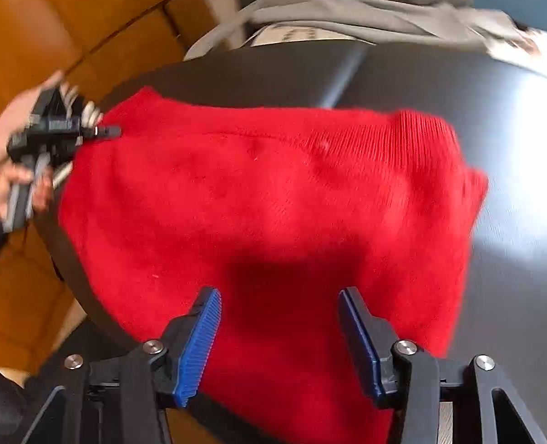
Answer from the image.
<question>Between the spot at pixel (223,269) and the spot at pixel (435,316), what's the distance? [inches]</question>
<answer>approximately 5.6 inches</answer>
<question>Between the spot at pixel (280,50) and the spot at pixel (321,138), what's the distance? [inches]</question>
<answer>approximately 13.5 inches</answer>
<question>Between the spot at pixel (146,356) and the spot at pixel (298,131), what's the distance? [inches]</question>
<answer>approximately 8.4 inches</answer>
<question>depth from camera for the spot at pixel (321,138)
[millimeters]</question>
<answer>approximately 223 millimeters</answer>
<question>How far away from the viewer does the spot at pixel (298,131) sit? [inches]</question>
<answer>approximately 9.3 inches</answer>
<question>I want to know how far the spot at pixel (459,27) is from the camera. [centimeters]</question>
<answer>approximately 44.0 centimeters</answer>
